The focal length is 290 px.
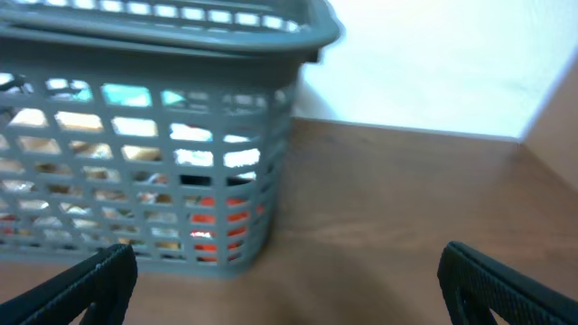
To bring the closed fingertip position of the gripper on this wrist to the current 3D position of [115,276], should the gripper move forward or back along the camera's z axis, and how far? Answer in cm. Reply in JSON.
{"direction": "back", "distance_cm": 2.1}

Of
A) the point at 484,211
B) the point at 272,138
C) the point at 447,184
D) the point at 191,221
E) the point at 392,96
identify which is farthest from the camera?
the point at 392,96

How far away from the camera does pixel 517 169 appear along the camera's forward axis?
1.931 feet

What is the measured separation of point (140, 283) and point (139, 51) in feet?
0.38

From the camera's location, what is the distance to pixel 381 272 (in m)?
0.36

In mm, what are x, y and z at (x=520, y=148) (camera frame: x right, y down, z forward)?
(533, -29, 660)

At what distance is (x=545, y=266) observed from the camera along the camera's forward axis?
39.4 cm

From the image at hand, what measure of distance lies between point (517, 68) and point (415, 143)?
0.25 meters

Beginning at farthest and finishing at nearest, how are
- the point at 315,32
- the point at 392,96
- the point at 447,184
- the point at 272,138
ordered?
the point at 392,96
the point at 447,184
the point at 272,138
the point at 315,32

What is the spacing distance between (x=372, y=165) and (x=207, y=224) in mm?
376

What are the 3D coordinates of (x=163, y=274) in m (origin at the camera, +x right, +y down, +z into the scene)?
(-0.140, 0.130, 0.332)

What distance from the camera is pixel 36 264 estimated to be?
331 mm

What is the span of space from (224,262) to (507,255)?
15.20 inches

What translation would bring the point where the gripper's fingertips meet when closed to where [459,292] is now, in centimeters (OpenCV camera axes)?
(4.3, -0.2, -2.3)

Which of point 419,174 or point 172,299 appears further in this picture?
point 419,174

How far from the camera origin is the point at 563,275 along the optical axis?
1.261 ft

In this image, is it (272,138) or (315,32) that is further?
(272,138)

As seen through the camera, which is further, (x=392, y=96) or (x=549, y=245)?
(x=392, y=96)

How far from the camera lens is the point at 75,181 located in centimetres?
22.0

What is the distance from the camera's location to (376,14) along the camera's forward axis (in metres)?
0.55

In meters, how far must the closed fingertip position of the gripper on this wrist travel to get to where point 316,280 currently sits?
0.28

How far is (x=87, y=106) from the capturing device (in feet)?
0.59

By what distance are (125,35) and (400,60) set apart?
568mm

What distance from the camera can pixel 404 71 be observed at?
0.61m

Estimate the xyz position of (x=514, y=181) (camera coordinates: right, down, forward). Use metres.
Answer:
(0.433, 0.039, 0.552)

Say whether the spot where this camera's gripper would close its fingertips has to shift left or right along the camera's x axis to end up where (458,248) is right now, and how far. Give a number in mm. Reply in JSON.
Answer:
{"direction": "right", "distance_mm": 48}

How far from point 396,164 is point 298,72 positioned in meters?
0.43
